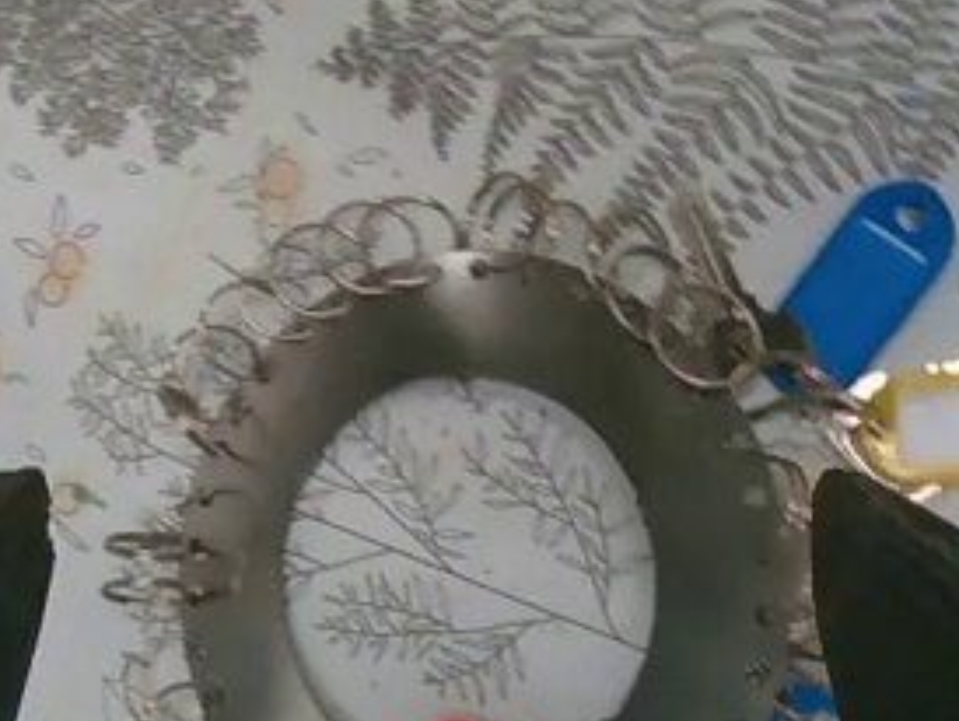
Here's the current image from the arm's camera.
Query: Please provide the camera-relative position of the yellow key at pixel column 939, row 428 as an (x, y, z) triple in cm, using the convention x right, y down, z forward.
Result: [9.8, 2.1, 26.9]
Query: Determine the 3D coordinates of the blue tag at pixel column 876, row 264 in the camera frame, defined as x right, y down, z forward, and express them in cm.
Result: [8.7, -1.2, 27.2]
